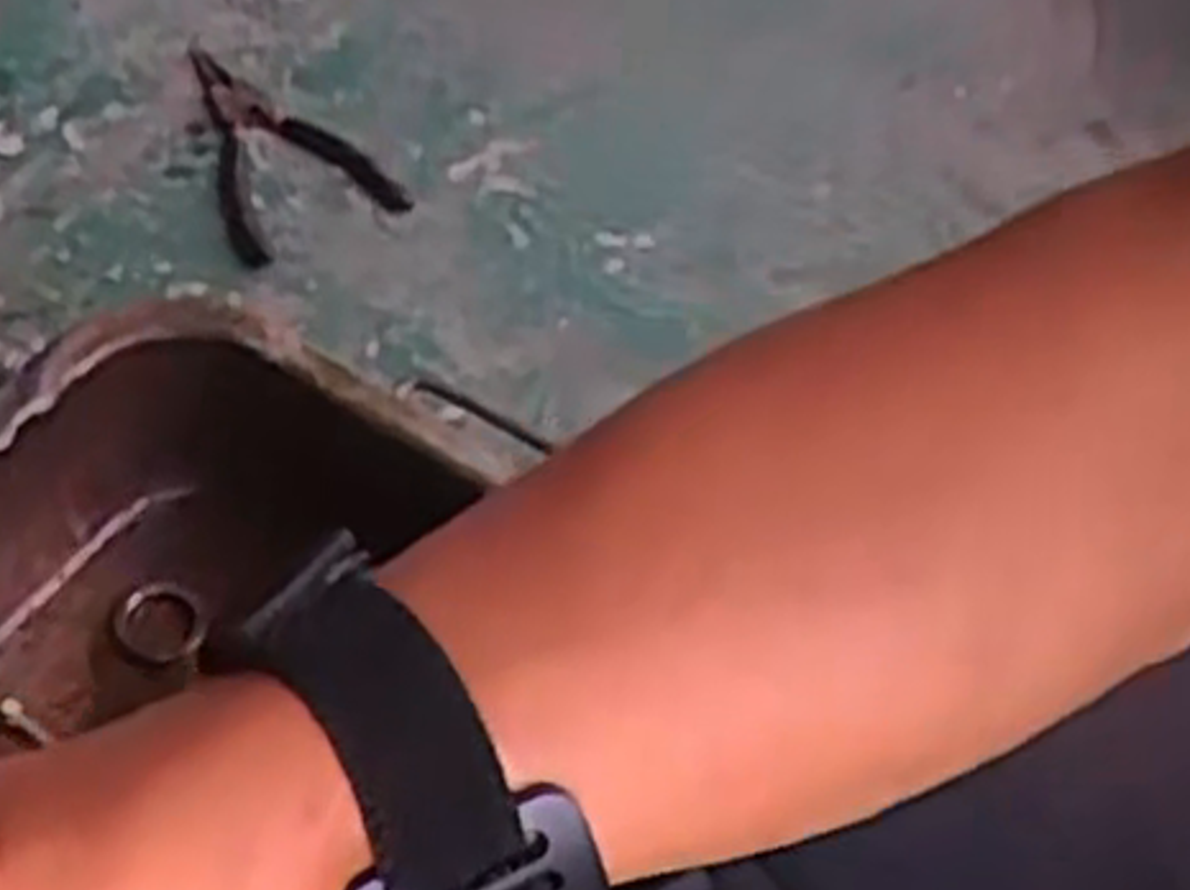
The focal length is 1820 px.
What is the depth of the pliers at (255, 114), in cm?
95.3
